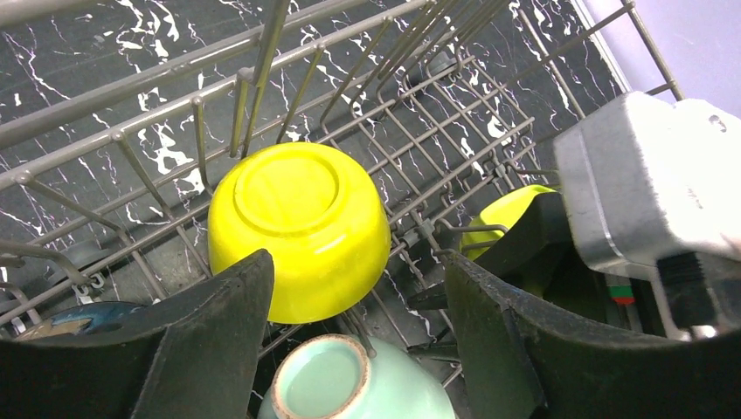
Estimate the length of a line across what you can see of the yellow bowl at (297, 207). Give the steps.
Real span ≈ 10.2 cm
Opposite edges: (231, 171), (370, 290)
Span in pixels = √((370 − 231)² + (290 − 171)²) = 183 px
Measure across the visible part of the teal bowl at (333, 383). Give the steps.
Real span ≈ 9.0 cm
Opposite edges: (274, 376), (432, 376)
Span in pixels = 432 − 274 = 158 px
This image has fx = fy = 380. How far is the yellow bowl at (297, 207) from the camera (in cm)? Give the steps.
Distance from the camera = focal length × real span ÷ span in pixels = 380 × 10.2 ÷ 183 = 21.2 cm
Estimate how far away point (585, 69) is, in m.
0.49
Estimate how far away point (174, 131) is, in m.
0.29
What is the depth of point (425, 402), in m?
0.20
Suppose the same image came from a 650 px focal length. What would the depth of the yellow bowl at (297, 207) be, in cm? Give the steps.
Distance from the camera = focal length × real span ÷ span in pixels = 650 × 10.2 ÷ 183 = 36.2 cm
